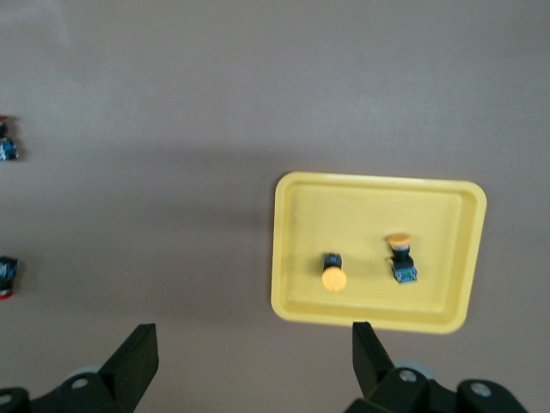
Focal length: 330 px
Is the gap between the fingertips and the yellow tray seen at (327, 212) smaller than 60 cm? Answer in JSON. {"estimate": true}
